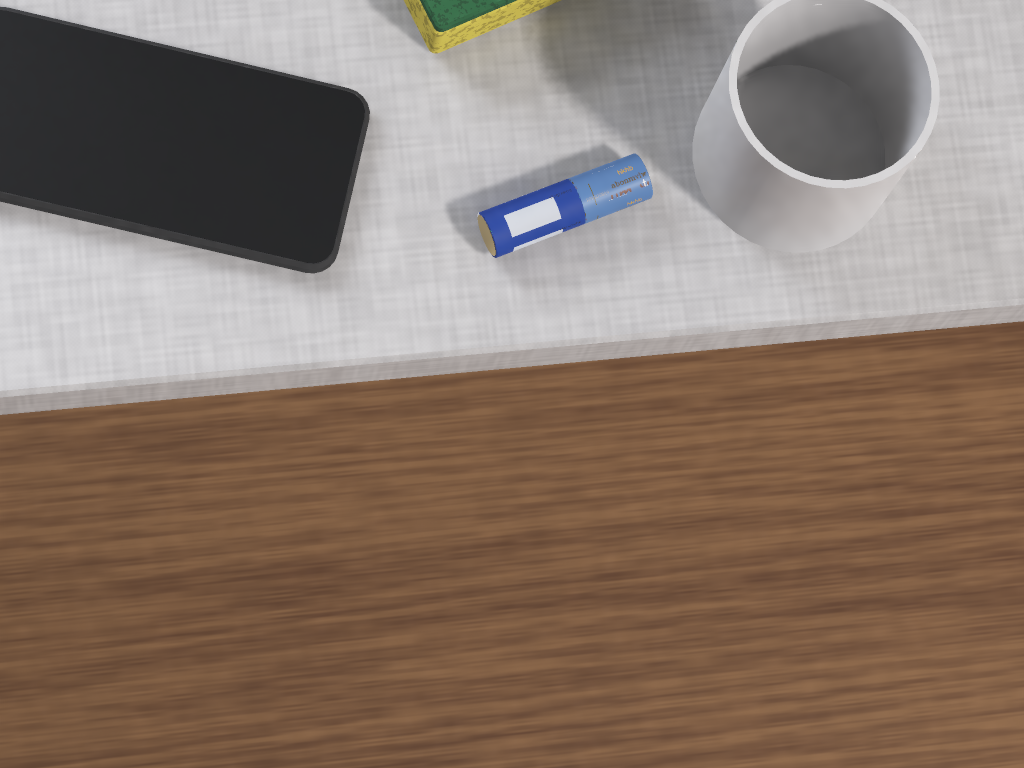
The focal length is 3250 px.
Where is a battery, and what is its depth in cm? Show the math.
Pixel: (565, 205)
Edge pixels: (482, 237), (647, 173)
Apparent span = √((647 - 482)² + (237 - 173)²) = 177 px
Actual span ≈ 6.7 cm
Distance from the camera = focal length · actual span / apparent span = 3250 · 6.7 / 177 = 123.0 cm
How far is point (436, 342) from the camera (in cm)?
121.4
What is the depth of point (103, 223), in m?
1.21
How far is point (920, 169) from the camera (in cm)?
125.3
